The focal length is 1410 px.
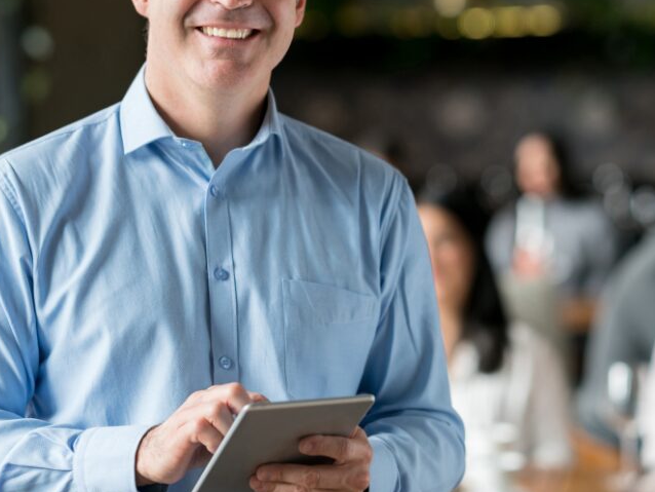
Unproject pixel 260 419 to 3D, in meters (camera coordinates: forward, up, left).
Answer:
(1.31, -0.16, 0.06)

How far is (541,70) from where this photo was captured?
354 inches

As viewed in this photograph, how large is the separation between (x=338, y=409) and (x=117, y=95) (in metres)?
5.73

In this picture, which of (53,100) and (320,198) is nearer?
(320,198)

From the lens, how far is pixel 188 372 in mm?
1525

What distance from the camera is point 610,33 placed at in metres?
8.53

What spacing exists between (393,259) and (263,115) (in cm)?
23

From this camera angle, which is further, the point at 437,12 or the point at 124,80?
the point at 437,12

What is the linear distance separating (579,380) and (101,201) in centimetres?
599

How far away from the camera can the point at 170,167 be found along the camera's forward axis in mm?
1616

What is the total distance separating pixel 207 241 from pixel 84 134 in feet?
0.64

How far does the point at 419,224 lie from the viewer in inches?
67.8

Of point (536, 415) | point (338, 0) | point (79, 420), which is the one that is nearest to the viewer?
point (79, 420)

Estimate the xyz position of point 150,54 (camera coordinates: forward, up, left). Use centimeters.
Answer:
(162, 22, 21)

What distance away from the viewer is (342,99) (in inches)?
358

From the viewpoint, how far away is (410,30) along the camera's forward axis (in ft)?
28.7

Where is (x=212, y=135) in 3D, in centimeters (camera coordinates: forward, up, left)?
(164, 13, 13)

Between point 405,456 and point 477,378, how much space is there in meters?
2.19

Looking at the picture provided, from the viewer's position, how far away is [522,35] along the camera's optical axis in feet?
28.9

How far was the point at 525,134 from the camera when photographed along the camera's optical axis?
9.09 m

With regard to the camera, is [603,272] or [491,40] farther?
[491,40]

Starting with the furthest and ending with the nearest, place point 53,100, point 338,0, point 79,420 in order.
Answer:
1. point 338,0
2. point 53,100
3. point 79,420

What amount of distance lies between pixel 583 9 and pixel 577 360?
2.31 metres
